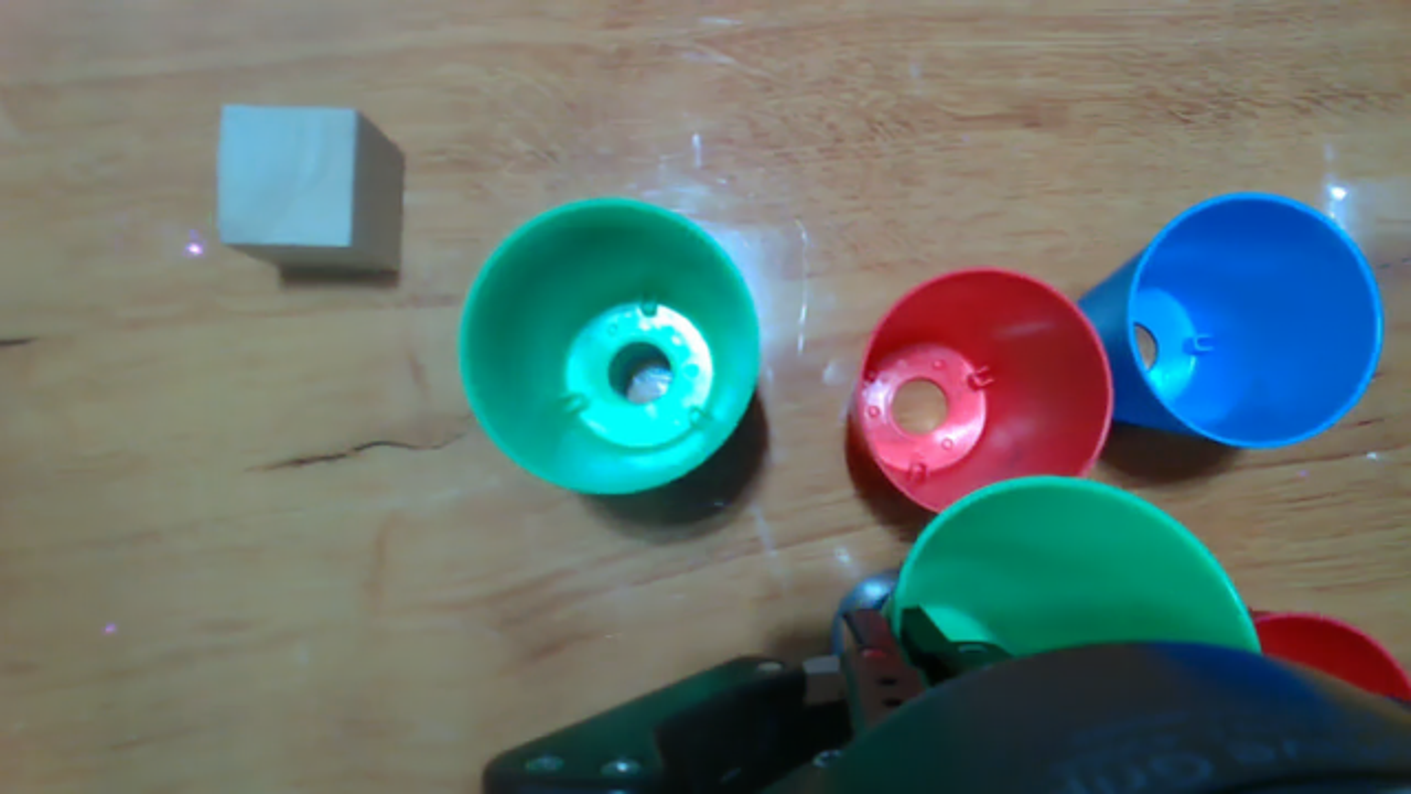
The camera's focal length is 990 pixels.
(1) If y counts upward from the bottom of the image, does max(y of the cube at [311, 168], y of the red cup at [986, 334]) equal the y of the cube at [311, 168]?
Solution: yes
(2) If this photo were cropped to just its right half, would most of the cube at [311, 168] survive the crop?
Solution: no
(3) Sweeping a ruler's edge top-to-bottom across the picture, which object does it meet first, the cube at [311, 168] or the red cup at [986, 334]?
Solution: the cube
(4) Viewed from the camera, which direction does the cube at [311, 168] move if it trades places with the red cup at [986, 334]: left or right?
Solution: right
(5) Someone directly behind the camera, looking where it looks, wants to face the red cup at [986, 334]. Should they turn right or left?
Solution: right
